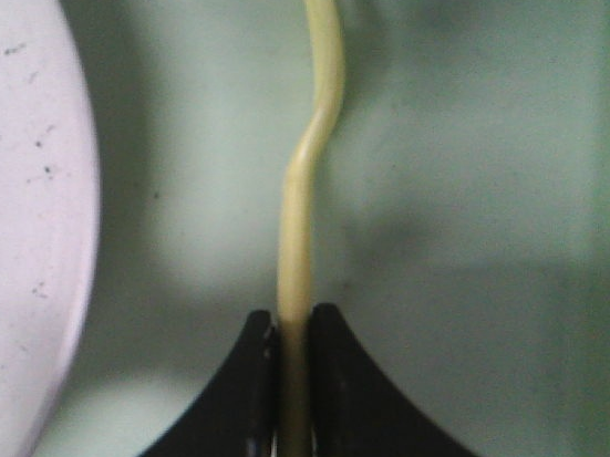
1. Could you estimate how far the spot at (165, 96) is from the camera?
12.8 cm
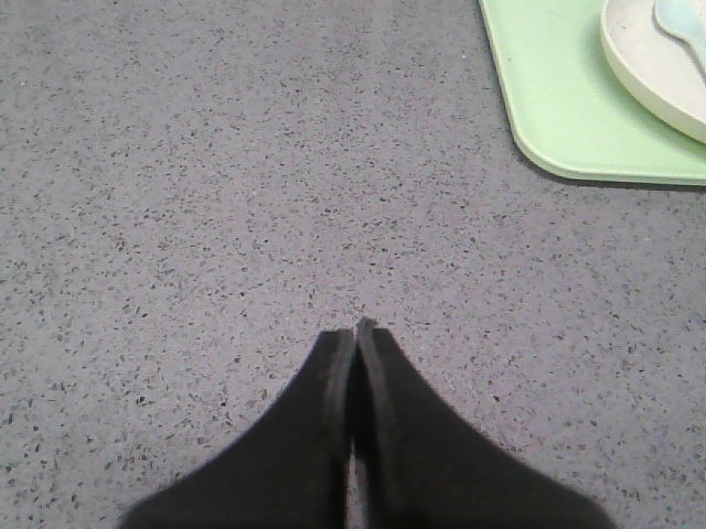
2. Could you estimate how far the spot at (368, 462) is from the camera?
8.3 cm
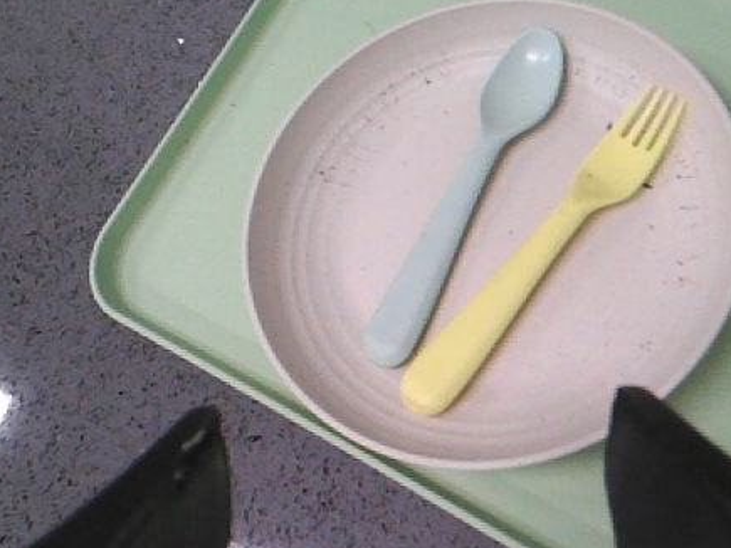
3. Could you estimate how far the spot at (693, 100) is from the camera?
32.1 cm
